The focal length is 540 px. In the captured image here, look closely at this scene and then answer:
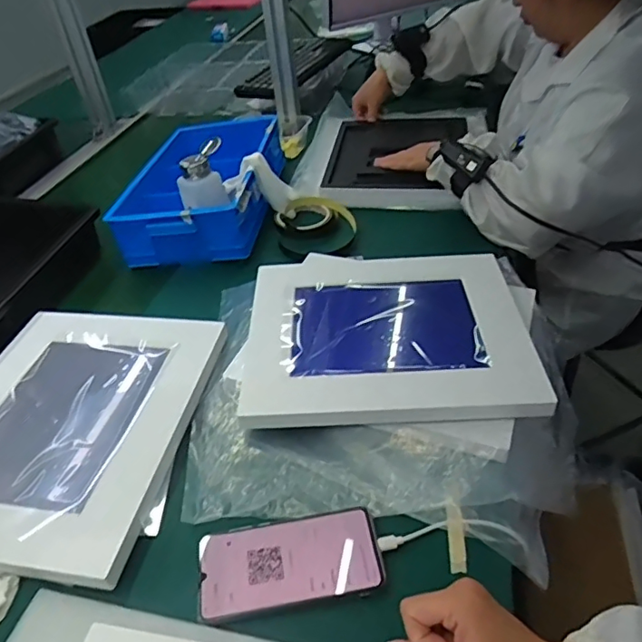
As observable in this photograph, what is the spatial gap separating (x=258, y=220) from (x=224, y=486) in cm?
43.5

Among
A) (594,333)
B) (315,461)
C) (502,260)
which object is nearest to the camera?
(315,461)

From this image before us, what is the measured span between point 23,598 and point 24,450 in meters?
0.139

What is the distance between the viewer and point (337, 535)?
0.454 m

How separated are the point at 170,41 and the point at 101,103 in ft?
3.778

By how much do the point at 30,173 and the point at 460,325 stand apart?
2.953ft

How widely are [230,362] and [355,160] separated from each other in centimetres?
50.1

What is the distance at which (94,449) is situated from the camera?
0.517 m

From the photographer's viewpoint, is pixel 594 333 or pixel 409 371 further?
pixel 594 333

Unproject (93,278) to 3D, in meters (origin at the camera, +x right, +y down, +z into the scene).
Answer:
(-0.345, -0.064, 0.823)

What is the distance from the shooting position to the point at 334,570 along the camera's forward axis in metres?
0.435

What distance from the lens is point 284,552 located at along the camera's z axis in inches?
17.67

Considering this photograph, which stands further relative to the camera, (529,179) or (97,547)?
(529,179)

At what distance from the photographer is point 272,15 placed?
96.4cm

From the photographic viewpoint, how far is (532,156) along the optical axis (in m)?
0.697

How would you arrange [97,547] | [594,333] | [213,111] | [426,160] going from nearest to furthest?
[97,547]
[426,160]
[594,333]
[213,111]

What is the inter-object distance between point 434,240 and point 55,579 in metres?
0.632

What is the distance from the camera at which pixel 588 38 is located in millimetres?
730

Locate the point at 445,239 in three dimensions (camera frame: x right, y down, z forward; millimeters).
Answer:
(185, -120, 803)

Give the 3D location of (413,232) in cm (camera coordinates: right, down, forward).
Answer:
(14.3, -13.7, 84.1)

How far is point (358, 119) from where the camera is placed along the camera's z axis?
3.458 feet

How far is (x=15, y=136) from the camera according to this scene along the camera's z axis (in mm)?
1022

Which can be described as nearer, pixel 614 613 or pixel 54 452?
pixel 614 613
